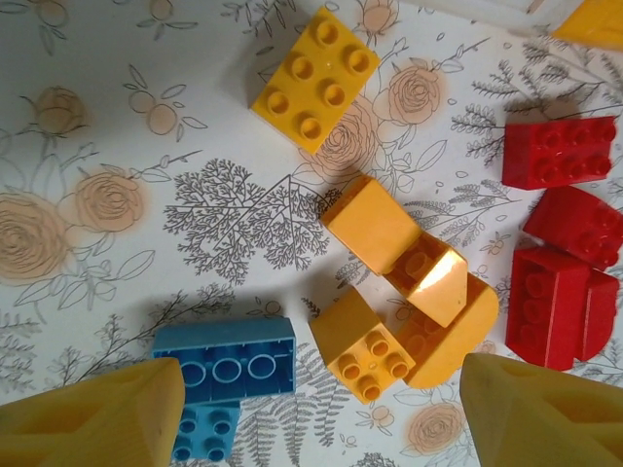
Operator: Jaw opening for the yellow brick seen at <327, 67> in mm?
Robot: approximately 31 millimeters
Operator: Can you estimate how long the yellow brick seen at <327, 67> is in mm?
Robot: approximately 47 millimeters
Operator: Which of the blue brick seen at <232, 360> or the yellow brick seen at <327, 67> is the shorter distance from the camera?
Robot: the yellow brick
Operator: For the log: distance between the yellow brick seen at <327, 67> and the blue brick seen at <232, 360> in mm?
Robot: approximately 133 millimeters
